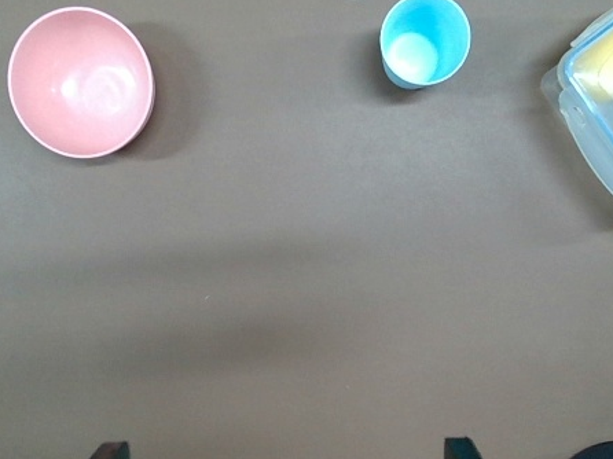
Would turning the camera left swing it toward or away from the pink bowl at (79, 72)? Toward
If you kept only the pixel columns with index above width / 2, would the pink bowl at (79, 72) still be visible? No
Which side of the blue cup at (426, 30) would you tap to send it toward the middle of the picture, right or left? Right
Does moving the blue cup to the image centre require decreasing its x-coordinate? Yes
